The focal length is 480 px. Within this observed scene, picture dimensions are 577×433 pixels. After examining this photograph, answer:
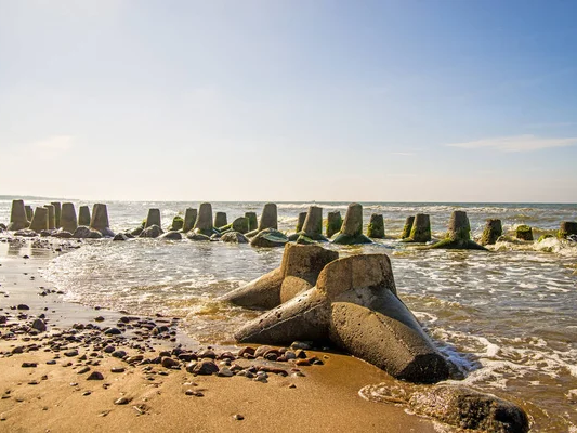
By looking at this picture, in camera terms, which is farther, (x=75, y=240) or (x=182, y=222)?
(x=182, y=222)

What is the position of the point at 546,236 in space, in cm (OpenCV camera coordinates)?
(971, 76, 1806)

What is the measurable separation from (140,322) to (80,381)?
2.41 meters

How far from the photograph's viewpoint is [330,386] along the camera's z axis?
4.30 metres

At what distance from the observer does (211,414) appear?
360 centimetres

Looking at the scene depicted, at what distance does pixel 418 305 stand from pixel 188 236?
15.7 metres

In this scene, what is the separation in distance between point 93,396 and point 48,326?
2.82 m

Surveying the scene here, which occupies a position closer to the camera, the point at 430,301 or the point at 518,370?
the point at 518,370

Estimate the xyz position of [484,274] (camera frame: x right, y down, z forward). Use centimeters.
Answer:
(462, 137, 1133)

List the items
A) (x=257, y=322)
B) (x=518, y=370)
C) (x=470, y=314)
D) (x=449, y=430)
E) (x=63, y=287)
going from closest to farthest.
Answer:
(x=449, y=430), (x=518, y=370), (x=257, y=322), (x=470, y=314), (x=63, y=287)

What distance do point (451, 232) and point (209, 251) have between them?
8.89m

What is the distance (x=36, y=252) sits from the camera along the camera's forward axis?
606 inches

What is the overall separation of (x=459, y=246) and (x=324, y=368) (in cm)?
1389

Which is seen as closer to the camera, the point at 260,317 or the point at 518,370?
the point at 518,370

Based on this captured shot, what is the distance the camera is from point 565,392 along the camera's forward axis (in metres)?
4.26

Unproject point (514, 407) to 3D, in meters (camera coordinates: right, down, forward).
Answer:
(1.68, 1.42, 3.57)

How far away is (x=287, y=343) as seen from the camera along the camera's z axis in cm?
576

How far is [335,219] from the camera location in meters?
23.0

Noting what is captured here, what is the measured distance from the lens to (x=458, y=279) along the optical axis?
10462 millimetres

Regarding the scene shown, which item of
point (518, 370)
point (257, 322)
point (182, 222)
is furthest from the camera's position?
point (182, 222)

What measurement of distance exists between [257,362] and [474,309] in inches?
163

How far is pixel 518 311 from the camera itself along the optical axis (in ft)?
24.2

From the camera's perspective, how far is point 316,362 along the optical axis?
5026mm
